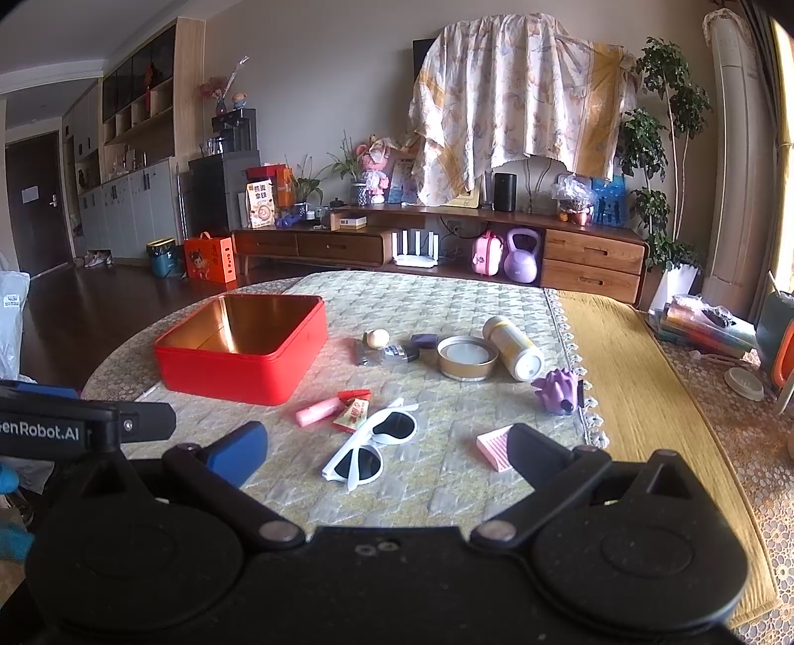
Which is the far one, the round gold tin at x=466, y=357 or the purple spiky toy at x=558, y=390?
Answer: the round gold tin
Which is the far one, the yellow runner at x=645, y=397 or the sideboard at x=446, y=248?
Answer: the sideboard
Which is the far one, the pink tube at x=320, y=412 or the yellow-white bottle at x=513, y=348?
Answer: the yellow-white bottle
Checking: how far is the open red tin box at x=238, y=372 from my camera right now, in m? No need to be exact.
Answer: 0.38 metres
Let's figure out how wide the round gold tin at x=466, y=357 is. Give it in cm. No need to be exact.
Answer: 7 centimetres
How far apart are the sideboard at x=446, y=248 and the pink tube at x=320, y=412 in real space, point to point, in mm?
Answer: 1895 millimetres
